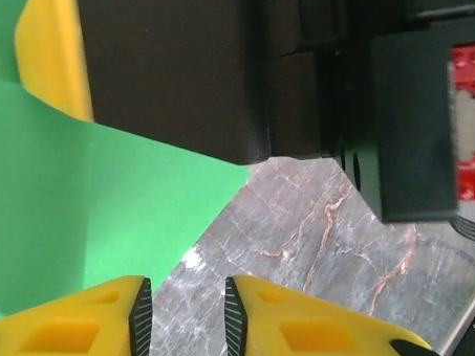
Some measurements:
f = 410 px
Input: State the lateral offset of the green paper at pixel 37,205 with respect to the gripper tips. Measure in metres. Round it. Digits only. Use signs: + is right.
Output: -0.04
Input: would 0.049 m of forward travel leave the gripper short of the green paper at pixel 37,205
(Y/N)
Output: N
